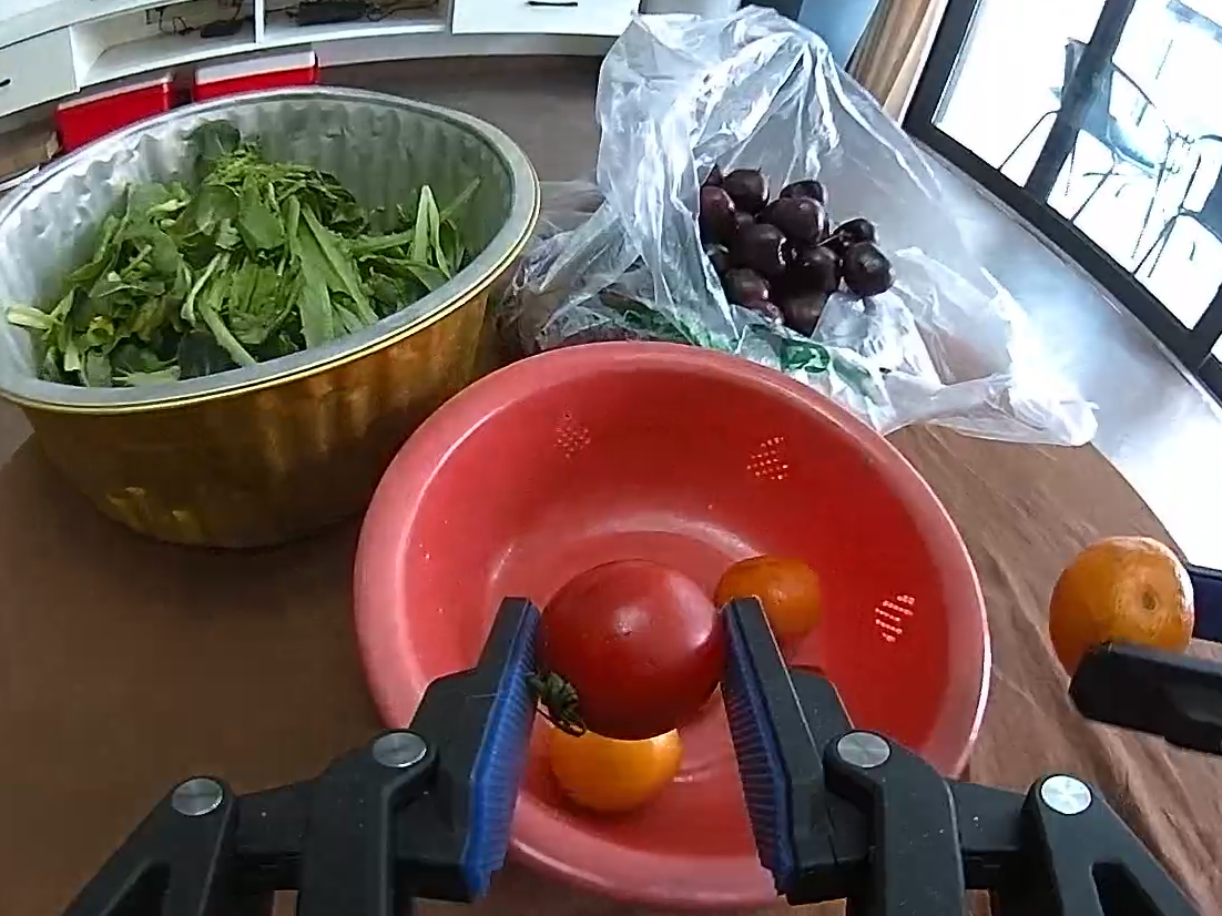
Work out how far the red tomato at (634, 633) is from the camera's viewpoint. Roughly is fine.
About 10 cm
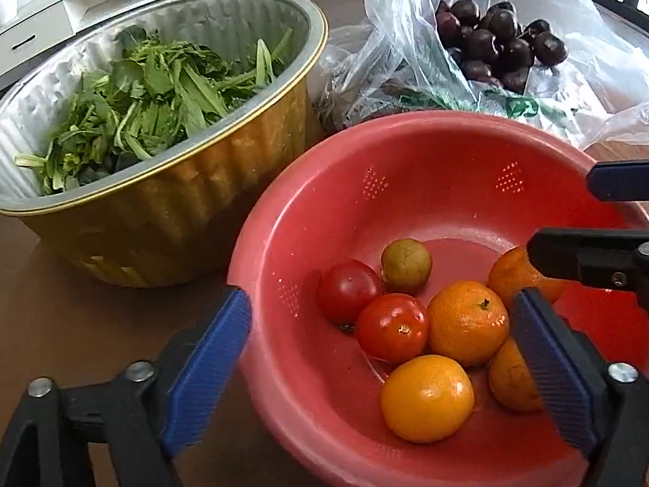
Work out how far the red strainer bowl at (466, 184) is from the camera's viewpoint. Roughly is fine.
About 22 cm
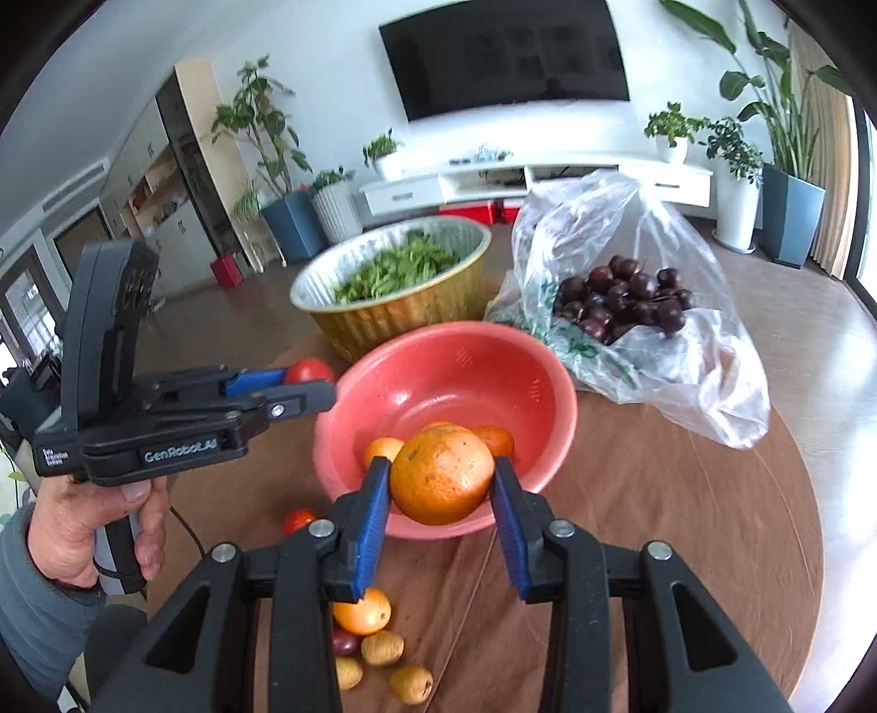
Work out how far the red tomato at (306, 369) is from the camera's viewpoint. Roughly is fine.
About 20 cm
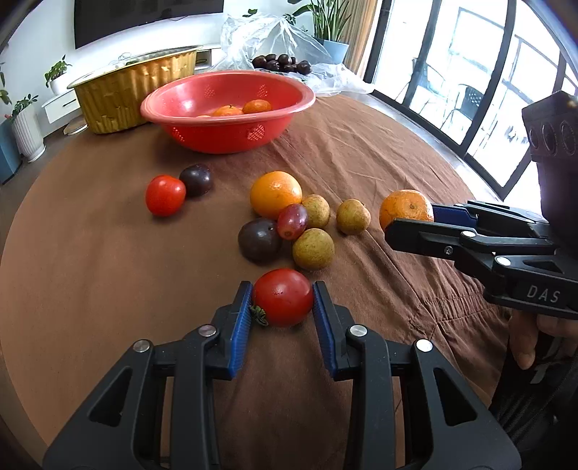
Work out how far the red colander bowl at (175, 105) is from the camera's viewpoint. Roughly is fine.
About 23 cm
